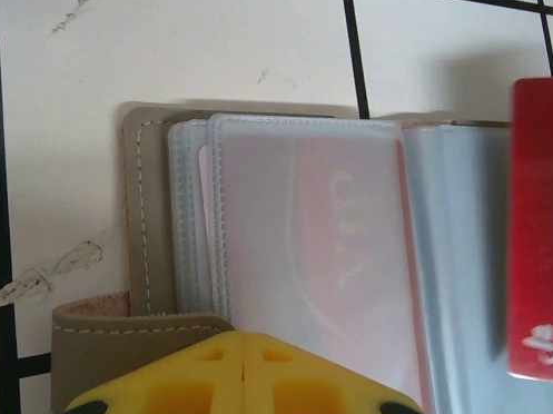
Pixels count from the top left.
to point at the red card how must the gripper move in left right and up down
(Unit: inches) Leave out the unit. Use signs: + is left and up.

[-3.3, +0.5]

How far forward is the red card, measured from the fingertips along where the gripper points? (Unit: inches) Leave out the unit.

1.3

